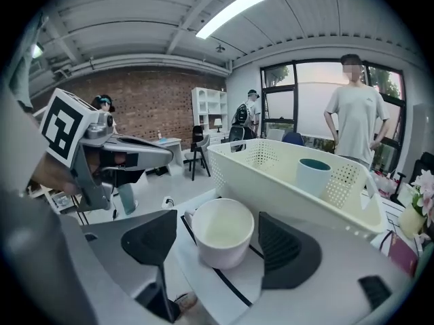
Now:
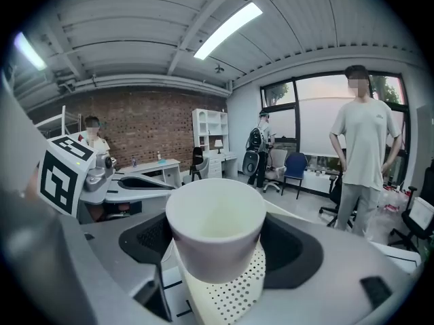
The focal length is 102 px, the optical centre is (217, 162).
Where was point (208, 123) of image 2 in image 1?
[207, 101]
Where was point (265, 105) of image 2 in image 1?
[264, 86]
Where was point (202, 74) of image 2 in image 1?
[202, 54]
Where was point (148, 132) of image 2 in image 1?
[148, 112]
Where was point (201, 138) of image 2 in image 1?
[201, 116]
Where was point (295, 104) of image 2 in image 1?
[294, 86]
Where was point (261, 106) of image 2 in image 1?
[260, 87]
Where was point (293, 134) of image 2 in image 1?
[290, 115]
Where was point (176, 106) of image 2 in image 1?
[175, 85]
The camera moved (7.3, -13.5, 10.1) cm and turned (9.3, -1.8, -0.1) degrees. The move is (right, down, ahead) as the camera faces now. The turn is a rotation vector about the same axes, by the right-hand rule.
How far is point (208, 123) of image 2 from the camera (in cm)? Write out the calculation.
Match in image 1: (207, 101)
Lens distortion: too large to triangulate
Depth by eye ~ 255.2 cm
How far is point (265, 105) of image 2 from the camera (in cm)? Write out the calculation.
Match in image 1: (264, 86)
Lens distortion: too large to triangulate
Depth by eye ~ 245.6 cm
